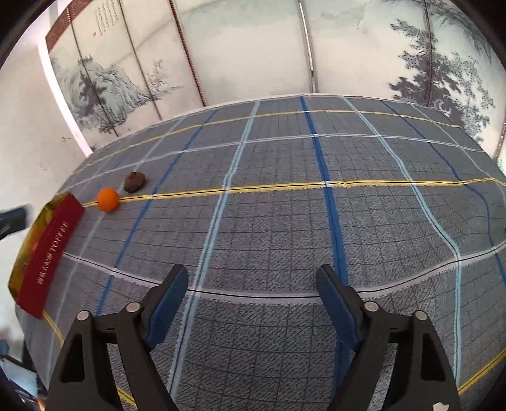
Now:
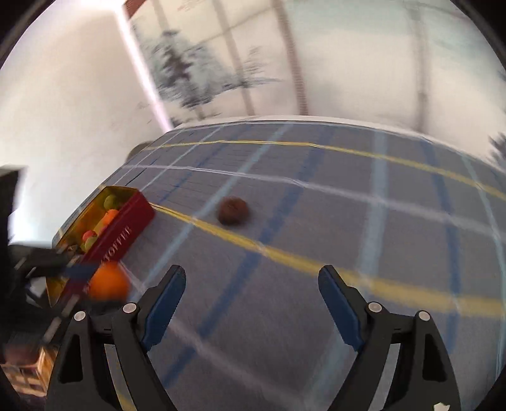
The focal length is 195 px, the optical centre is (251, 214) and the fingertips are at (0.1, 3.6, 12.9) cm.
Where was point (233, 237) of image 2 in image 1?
[135, 198]
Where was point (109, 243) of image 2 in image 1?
[51, 238]
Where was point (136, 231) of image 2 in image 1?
[72, 225]
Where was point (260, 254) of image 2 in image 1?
[152, 200]
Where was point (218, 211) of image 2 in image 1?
[124, 184]
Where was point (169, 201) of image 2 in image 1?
[94, 197]
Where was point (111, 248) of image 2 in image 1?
[54, 241]
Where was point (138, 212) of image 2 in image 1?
[71, 207]
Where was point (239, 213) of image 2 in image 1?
[137, 180]
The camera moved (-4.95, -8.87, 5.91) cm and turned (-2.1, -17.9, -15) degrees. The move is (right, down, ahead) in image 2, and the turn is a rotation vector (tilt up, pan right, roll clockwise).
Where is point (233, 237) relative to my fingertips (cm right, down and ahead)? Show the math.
Match in image 1: (135, 198)
Lens distortion: too large to triangulate
Estimated depth ≈ 21.5 cm
Right of the camera = (x - centre x) · depth / focal length = (233 - 251) · 21.5 / 195 = -2.0 cm
Down from the camera = (y - centre y) · depth / focal length = (237 - 214) · 21.5 / 195 = 2.5 cm
From the fingertips = (right, down, depth) - fingertips = (-2.0, 2.5, 21.5) - (0.1, 3.6, 12.9) = (-2.1, -1.1, 8.6) cm
Is that point where the fingertips would close? no
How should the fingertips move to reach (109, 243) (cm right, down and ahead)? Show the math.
Match in image 1: (51, 238)
Lens distortion: too large to triangulate
Estimated depth ≈ 21.8 cm
Right of the camera ≈ -19.9 cm
Down from the camera ≈ 4.0 cm
From the fingertips = (right, down, depth) - fingertips = (-19.9, 4.0, 21.8) - (0.1, 3.6, 12.9) = (-20.0, 0.4, 8.9) cm
Is that point where the fingertips would close? no
